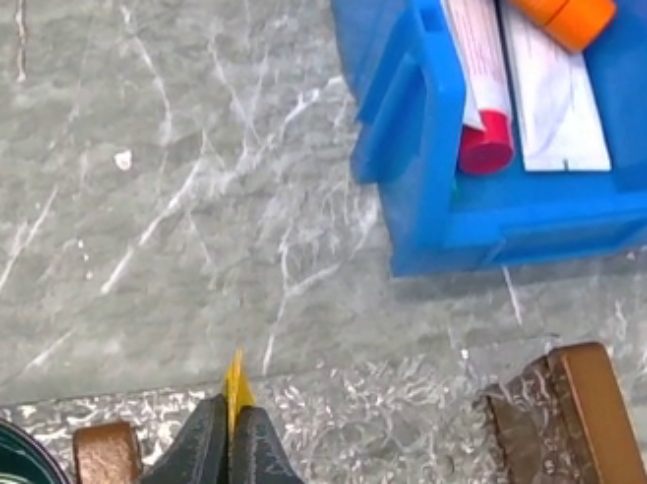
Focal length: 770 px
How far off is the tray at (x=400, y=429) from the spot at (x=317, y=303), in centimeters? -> Approximately 6.9cm.
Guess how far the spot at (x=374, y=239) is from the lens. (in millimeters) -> Approximately 379mm.
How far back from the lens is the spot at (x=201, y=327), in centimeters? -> Approximately 34.3cm.
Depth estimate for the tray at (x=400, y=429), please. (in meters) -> Approximately 0.340m.
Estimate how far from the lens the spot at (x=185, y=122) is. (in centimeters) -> Approximately 38.7cm.
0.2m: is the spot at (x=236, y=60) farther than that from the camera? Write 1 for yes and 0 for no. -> 1
